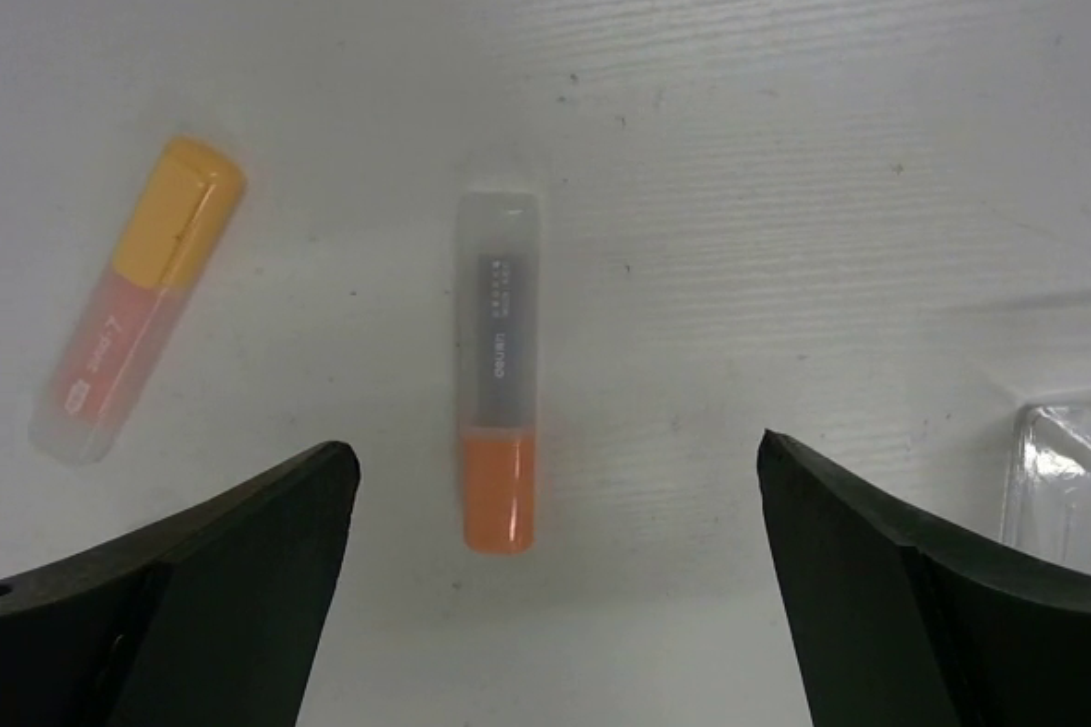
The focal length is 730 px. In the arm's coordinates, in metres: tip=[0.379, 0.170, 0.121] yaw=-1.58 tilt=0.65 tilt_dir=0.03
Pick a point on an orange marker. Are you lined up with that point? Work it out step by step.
Orange marker: at (194, 189)
Spot straight below the gripper: (574, 355)
Gap right in the picture ≈ -0.111 m
Gap up in the picture ≈ 0.055 m
Picture right, in the arm's axes = (cos(yaw), sin(yaw)) = (cos(-1.58), sin(-1.58)) = (-0.009, -1.000)
Picture up, in the arm's axes = (-sin(yaw), cos(yaw)) = (1.000, -0.009)
Move = gap right * picture right + gap up * picture up = -0.111 * (-0.009, -1.000) + 0.055 * (1.000, -0.009) = (0.056, 0.111) m
New position = tip + move = (0.379, 0.170) + (0.056, 0.111) = (0.435, 0.281) m
Distance to move = sqrt(0.056^2 + 0.111^2) = 0.124 m
Lined up (within 0.02 m)? 0.124 >= 0.02, so no
